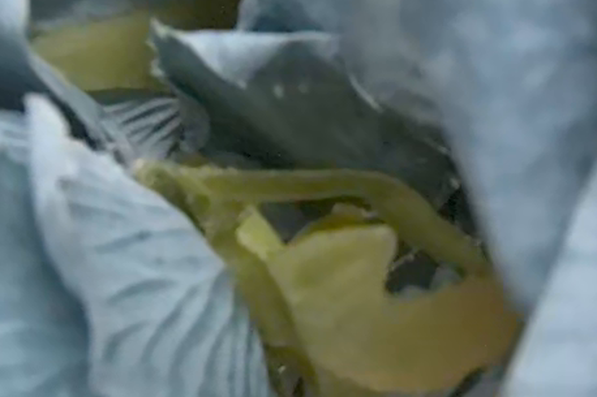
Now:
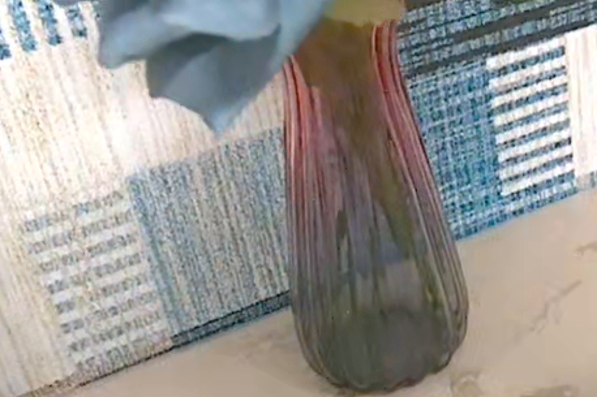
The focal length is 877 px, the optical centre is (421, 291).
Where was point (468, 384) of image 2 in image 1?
out of view
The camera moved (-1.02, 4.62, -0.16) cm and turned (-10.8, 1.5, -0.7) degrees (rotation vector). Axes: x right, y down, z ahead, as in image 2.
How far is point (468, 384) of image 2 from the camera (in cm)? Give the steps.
In image 1: out of view, so can't triangulate
Estimated depth ≈ 49.2 cm
